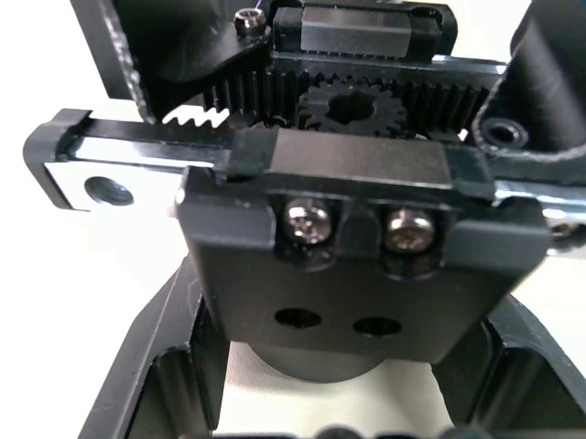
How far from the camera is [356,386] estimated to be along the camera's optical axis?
0.09 meters

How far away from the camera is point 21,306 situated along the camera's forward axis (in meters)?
0.10

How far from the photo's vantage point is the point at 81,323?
0.313 feet

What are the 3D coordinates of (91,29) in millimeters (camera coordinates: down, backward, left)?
(-25, -46, 26)

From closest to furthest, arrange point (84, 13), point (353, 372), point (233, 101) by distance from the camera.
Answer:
point (84, 13)
point (233, 101)
point (353, 372)

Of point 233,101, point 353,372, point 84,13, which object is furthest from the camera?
point 353,372

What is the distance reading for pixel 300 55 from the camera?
0.207 ft

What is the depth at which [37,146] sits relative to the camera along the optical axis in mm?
51

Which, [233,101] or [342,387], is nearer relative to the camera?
[233,101]

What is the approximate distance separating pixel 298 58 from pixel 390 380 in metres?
0.08

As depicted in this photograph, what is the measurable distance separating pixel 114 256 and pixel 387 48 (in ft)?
0.31

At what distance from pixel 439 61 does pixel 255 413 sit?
0.275 ft

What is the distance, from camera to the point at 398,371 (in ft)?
0.30

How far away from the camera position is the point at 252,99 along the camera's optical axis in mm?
64

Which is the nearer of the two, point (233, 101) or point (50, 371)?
point (233, 101)

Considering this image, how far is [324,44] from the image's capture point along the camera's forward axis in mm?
62

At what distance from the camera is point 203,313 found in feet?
0.20

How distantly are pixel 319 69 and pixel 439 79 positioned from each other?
2.1 cm

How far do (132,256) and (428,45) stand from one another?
0.10 meters

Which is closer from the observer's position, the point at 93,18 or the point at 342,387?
the point at 93,18

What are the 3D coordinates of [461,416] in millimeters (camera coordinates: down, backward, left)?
(37, -68, -32)

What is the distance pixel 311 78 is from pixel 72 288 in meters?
0.09

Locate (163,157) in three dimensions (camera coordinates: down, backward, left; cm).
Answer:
(-0.9, -5.1, 1.8)
